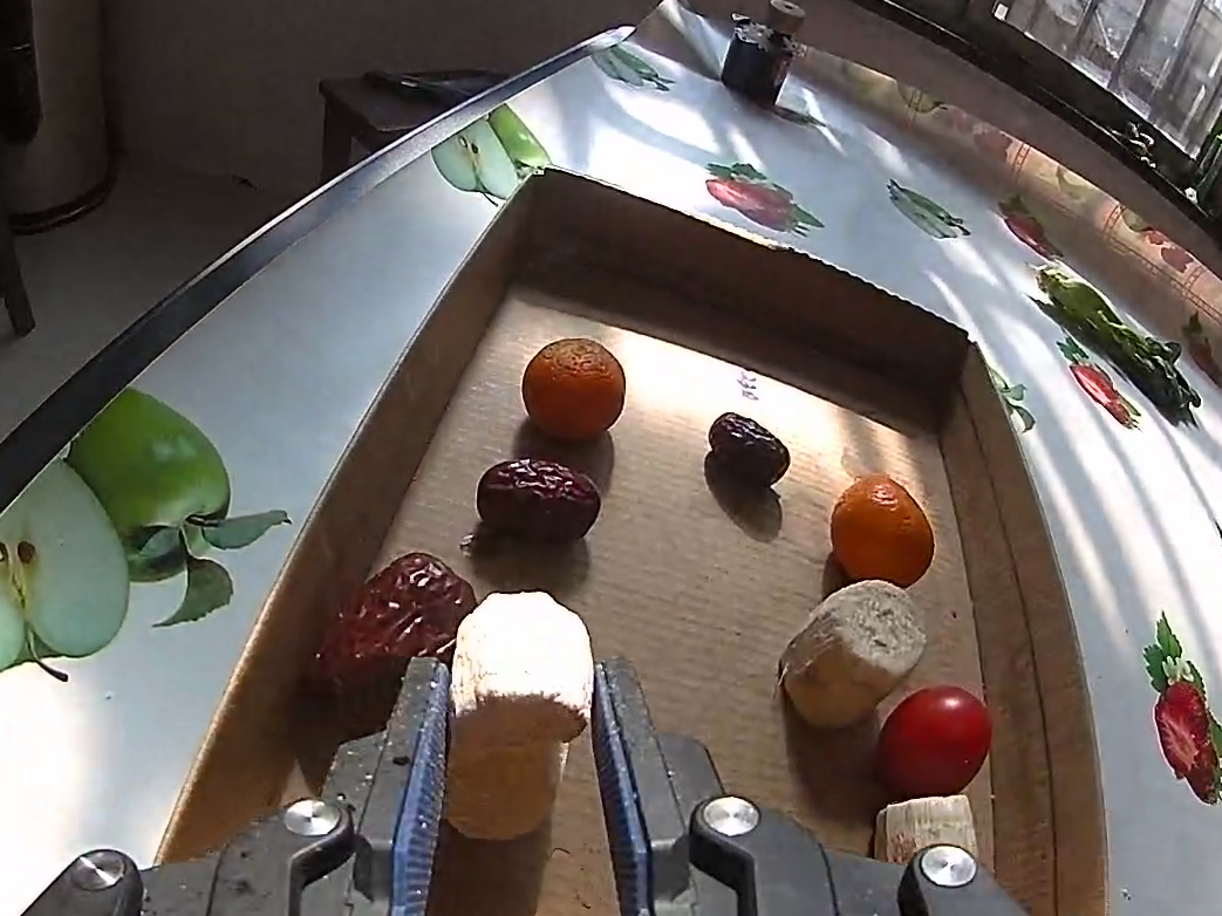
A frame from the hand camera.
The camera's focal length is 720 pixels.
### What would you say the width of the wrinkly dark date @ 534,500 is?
0.8 inches, roughly.

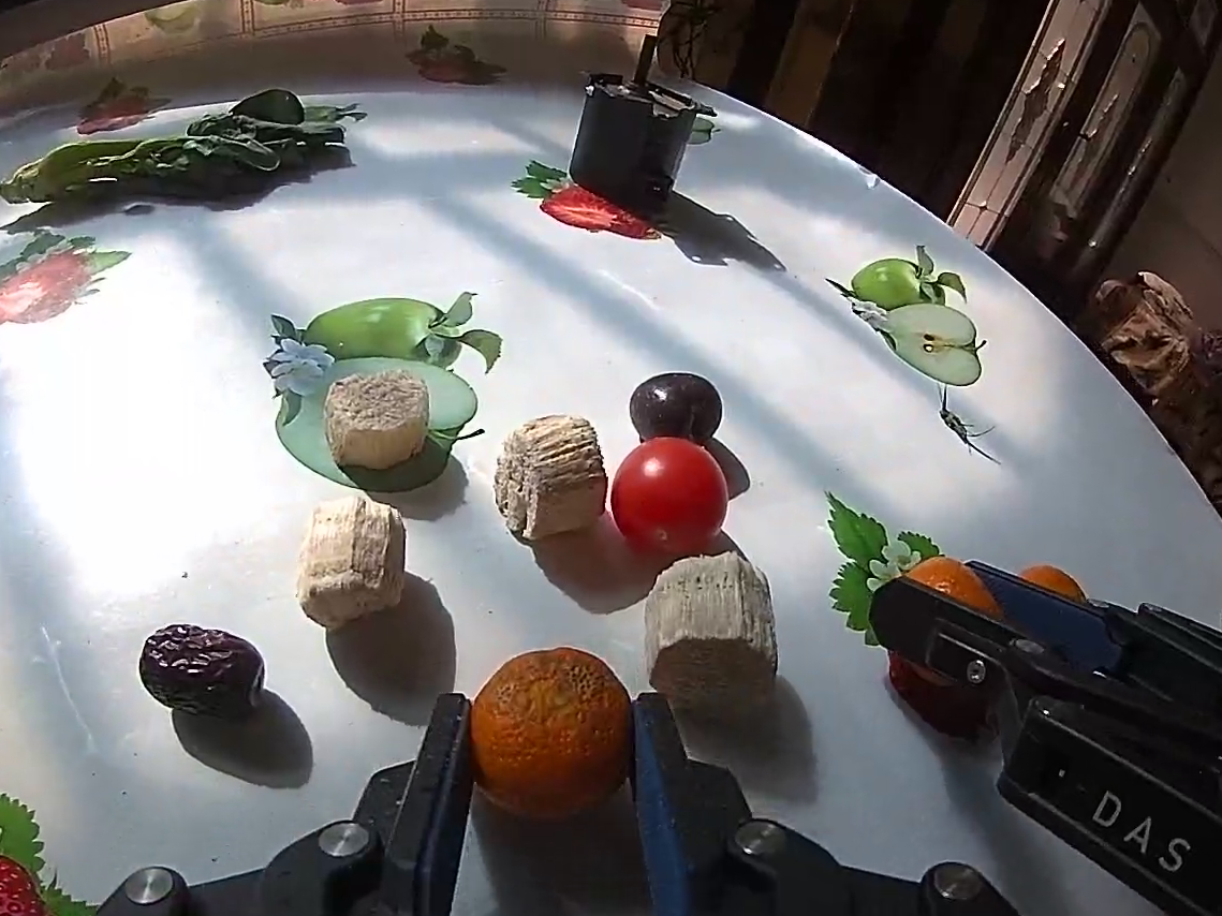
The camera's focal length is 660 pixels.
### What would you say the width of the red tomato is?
1.1 inches, roughly.

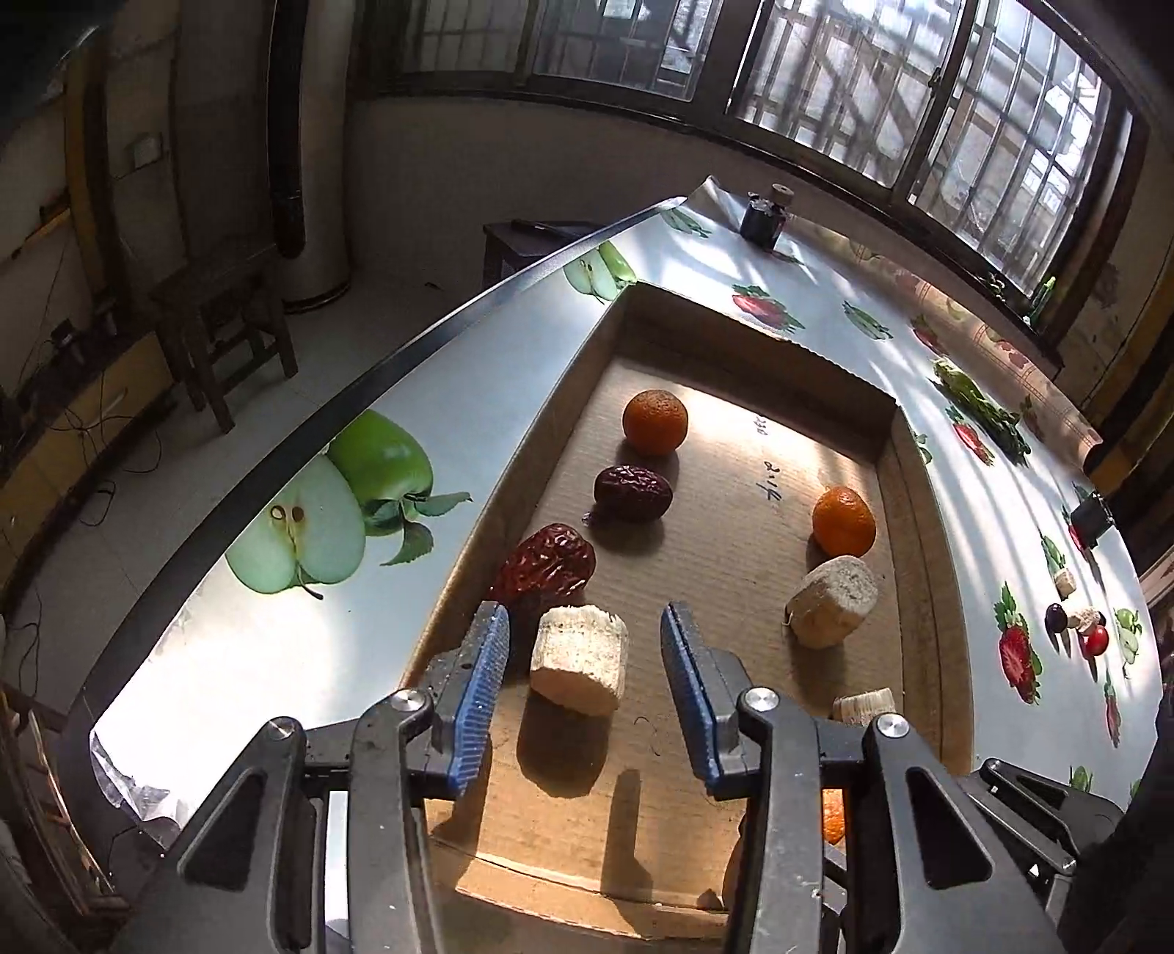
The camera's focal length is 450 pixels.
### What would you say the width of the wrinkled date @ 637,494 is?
0.9 inches, roughly.

